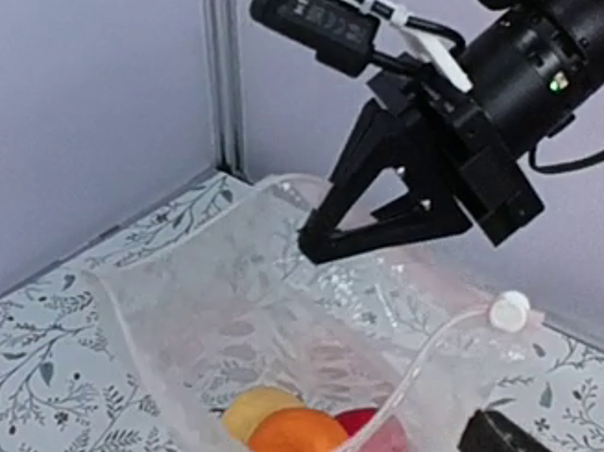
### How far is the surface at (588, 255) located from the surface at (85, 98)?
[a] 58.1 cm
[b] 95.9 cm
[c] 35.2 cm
[a] 58.1 cm

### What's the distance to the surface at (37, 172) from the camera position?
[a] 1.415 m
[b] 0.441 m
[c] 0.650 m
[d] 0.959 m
[c] 0.650 m

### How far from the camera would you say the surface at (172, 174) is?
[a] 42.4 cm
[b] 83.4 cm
[b] 83.4 cm

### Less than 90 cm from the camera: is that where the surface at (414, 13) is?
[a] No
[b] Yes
[b] Yes

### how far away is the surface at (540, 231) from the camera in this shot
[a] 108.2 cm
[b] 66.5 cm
[b] 66.5 cm

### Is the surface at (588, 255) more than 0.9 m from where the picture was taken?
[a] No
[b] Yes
[a] No

